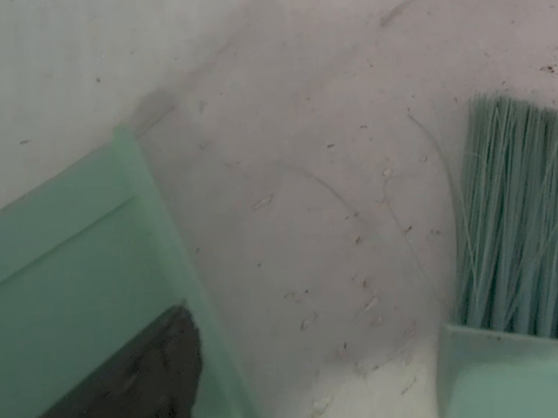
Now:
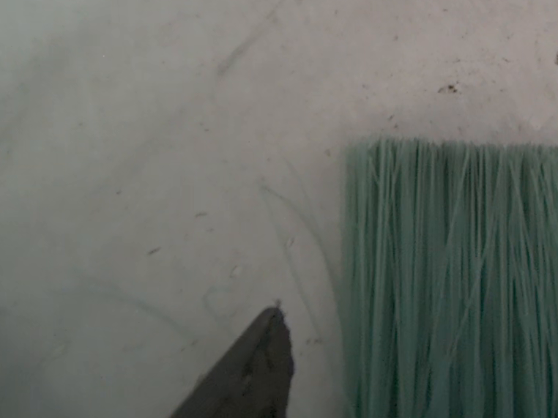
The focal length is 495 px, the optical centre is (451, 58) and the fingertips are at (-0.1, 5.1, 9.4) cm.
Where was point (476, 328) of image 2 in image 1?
[557, 246]
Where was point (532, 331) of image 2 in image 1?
out of view
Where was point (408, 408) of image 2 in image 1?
[504, 290]
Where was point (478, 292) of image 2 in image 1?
out of view
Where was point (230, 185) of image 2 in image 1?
[385, 109]
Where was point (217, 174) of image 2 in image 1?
[377, 100]
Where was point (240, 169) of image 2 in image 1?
[393, 99]
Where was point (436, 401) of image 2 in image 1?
[523, 289]
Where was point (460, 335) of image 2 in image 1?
[545, 249]
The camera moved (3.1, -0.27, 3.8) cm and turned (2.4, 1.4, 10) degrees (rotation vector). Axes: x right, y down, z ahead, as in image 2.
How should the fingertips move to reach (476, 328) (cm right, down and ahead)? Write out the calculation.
In image 1: (557, 246)
Lens distortion: small
Corrected for the turn = (557, 246) rotated by (-2.4, -1.4, -10) degrees = (579, 248)
Shift in x = 579 − 476 = 103 px
Pixels from centre = 579 − 451 = 128 px
Depth = (focal length × move right − pixels from centre × move ahead) / shift = (495 × 3.1 − 128 × 3.8) / 103 = (1534.5 − 486.4) / 103 = 1048.1 / 103 = 10.2 cm
Right of the camera ≈ 0.5 cm
Down from the camera ≈ 5.3 cm
From the fingertips = (right, down, depth) − fingertips = (0.5, 5.3, 10.2) − (-0.1, 5.1, 9.4) = (0.6, 0.2, 0.8) cm
Between the fingers? maybe
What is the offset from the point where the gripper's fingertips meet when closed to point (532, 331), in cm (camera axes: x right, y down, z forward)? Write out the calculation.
In image 1: out of view, so can't triangulate
Estimated depth ≈ 11.0 cm
Right of the camera ≈ 1.8 cm
Down from the camera ≈ 5.7 cm
From the fingertips = (right, down, depth) − fingertips = (1.8, 5.7, 11.0) − (-0.1, 5.1, 9.4) = (1.9, 0.6, 1.6) cm
Between the fingers? maybe
